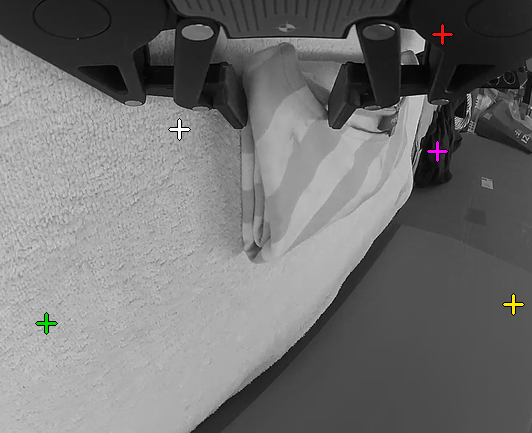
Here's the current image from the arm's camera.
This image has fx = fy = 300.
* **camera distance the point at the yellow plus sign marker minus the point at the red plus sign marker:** 32.9 cm
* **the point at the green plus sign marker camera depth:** 11.6 cm
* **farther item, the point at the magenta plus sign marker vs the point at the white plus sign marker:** The point at the magenta plus sign marker
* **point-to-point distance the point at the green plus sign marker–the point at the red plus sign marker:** 18.5 cm
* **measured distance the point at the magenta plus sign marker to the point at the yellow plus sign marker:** 41.7 cm
